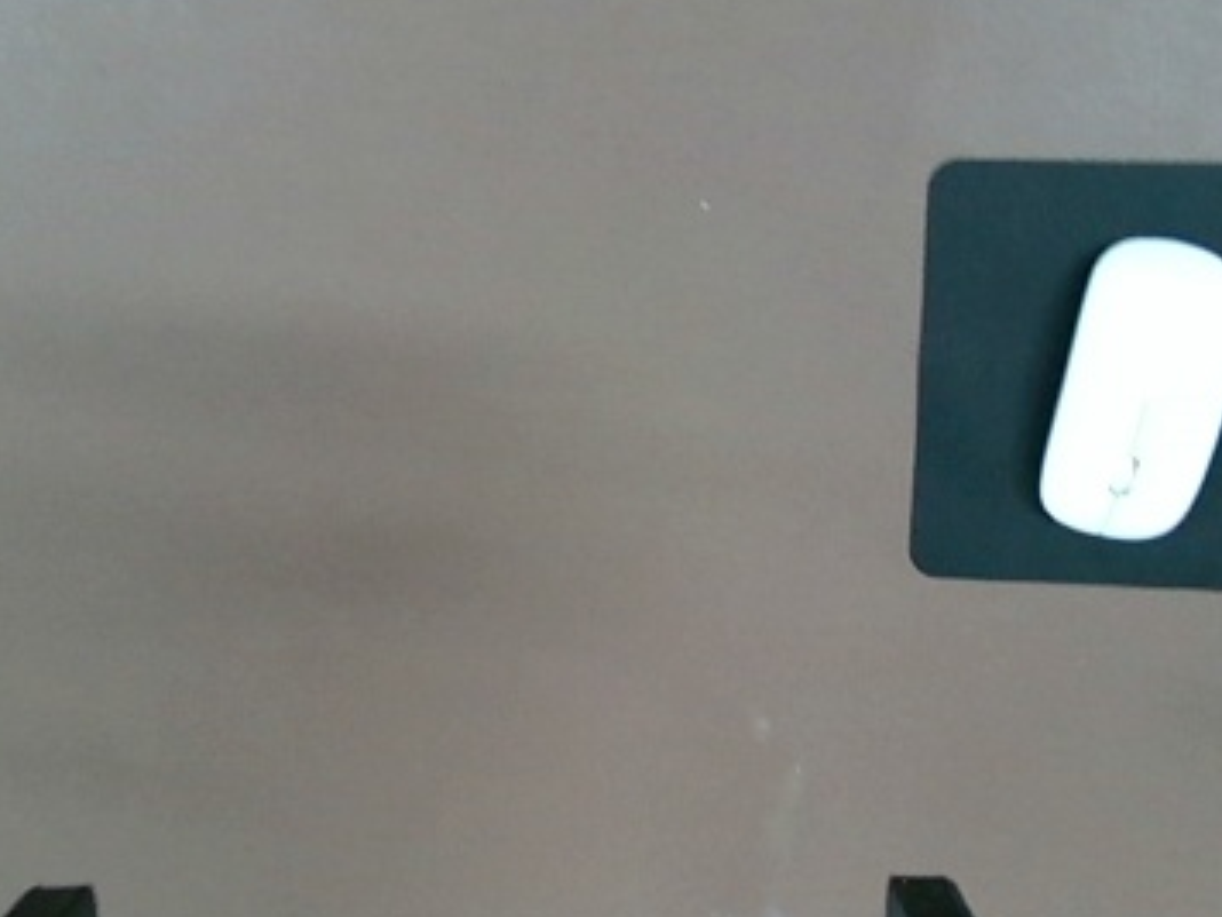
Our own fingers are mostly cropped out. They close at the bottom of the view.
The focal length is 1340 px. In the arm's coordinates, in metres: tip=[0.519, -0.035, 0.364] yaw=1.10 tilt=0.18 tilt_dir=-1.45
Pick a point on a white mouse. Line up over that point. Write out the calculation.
White mouse: at (1158, 352)
Spot straight below the gripper: (702, 382)
Offset right in the picture ≈ 0.167 m
Offset up in the picture ≈ 0.016 m
Picture right, in the arm's axes = (cos(yaw), sin(yaw)) = (cos(1.10), sin(1.10)) = (0.454, 0.891)
Picture up, in the arm's axes = (-sin(yaw), cos(yaw)) = (-0.891, 0.454)
Move = offset right × picture right + offset up × picture up = 0.167 × (0.454, 0.891) + 0.016 × (-0.891, 0.454) = (0.062, 0.156) m
Goal = tip + move = (0.519, -0.035) + (0.062, 0.156) = (0.581, 0.121) m
Length of the move = √(0.062² + 0.156²) = 0.168 m
Lined up to begin with (within 0.02 m)? 0.168 ≥ 0.02, so no
